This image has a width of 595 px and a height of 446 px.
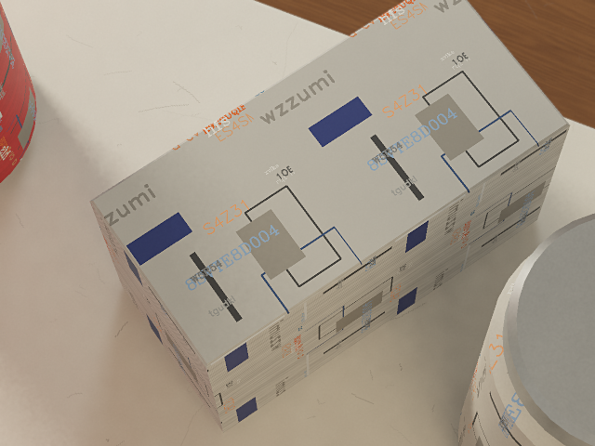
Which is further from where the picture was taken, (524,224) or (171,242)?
(524,224)

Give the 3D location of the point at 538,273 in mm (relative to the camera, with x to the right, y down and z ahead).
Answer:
(57, 12, 389)

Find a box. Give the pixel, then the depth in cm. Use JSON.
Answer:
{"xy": [332, 201], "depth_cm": 44.9}

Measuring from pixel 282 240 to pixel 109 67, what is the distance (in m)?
0.13

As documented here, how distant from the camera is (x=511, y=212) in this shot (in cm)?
49.8

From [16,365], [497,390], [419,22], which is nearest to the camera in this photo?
[497,390]

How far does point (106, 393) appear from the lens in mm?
511

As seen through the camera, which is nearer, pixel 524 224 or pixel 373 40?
pixel 373 40

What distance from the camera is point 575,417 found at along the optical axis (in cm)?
37.6

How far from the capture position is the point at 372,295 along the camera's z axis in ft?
1.56

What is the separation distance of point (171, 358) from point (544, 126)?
142 mm

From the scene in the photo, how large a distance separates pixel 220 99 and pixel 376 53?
0.09 metres

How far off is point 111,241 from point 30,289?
0.228 feet

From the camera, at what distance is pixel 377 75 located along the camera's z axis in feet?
1.51

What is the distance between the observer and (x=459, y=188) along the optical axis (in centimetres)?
44.9

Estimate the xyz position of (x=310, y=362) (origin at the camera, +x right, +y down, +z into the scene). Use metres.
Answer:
(0.004, 0.043, 0.499)

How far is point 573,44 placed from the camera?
4.484 feet

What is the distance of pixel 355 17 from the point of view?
1.38 metres
